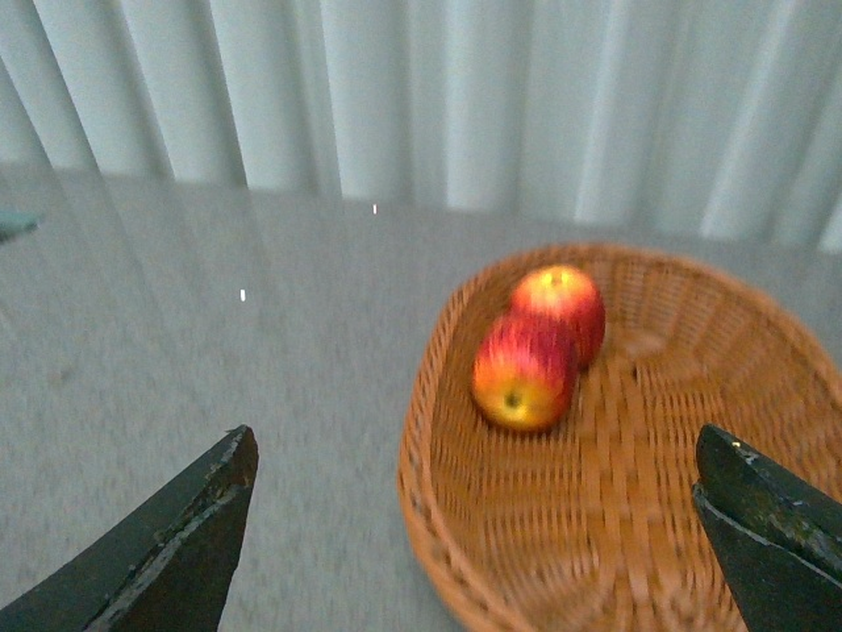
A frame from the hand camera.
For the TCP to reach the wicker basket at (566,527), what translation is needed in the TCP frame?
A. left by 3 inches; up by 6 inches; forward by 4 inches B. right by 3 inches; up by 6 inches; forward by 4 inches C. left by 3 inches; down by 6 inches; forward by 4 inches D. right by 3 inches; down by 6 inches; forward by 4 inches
D
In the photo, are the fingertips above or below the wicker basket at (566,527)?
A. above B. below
A
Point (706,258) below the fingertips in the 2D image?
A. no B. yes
A
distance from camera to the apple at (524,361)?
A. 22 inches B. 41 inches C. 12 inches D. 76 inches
C
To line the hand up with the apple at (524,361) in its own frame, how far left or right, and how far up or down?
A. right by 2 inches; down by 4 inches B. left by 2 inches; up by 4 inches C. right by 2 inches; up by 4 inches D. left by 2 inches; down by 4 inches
A
